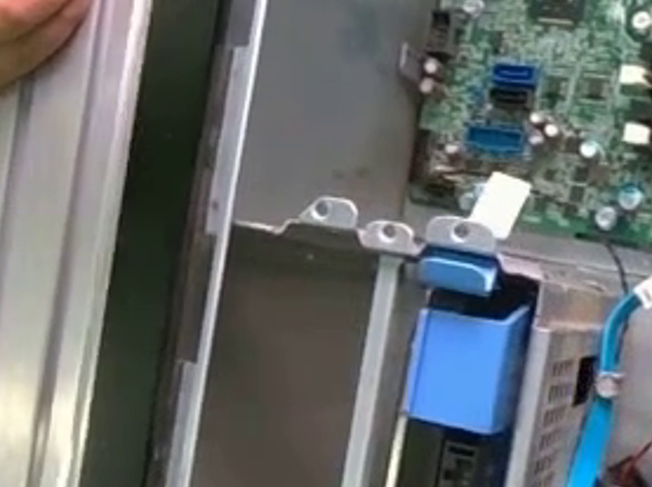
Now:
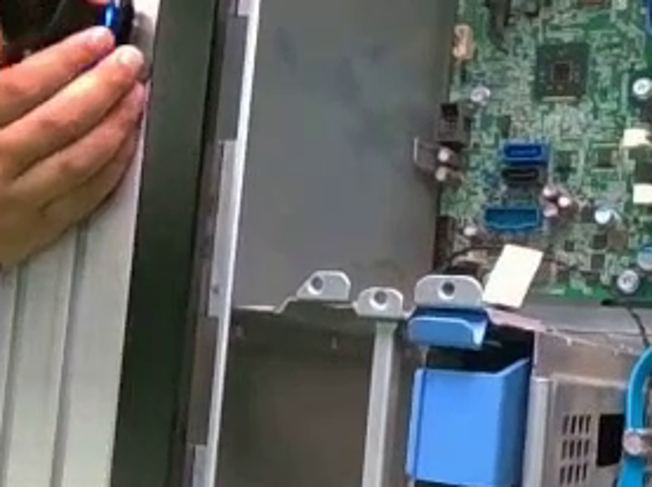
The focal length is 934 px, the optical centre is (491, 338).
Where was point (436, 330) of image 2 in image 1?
[447, 273]
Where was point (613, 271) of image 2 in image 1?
[591, 206]
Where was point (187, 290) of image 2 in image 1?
[185, 201]
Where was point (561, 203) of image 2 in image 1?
[548, 131]
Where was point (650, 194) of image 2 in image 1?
[641, 135]
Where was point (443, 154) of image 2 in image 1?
[430, 64]
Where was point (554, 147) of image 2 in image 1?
[545, 71]
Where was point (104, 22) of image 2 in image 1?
out of view
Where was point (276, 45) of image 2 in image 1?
out of view
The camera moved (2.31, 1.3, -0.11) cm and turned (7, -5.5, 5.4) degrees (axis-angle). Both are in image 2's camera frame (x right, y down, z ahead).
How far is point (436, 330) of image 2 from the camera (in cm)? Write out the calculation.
Same point in image 1: (447, 273)
Lens distortion: small
With the camera's turn undone = (447, 273) rotated by (-7, 5.5, -5.4) degrees = (536, 387)
Disparity in x = 536 - 436 = 100 px
Pixels from centre = 536 - 491 = 45 px
Depth = (focal length * move right - pixels from centre * move ahead) / disparity = (934 * 2.31 - 45 * (-0.11)) / 100 = (2157.54 - (-4.95)) / 100 = 2162.49 / 100 = 21.6 cm
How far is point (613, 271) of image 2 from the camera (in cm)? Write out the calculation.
Same point in image 1: (591, 206)
Lens distortion: small
With the camera's turn undone = (591, 206) rotated by (-7, 5.5, -5.4) degrees = (674, 307)
Disparity in x = 674 - 613 = 61 px
Pixels from centre = 674 - 491 = 183 px
Depth = (focal length * move right - pixels from centre * move ahead) / disparity = (934 * 2.31 - 183 * (-0.11)) / 61 = (2157.54 - (-20.13)) / 61 = 2177.67 / 61 = 35.7 cm
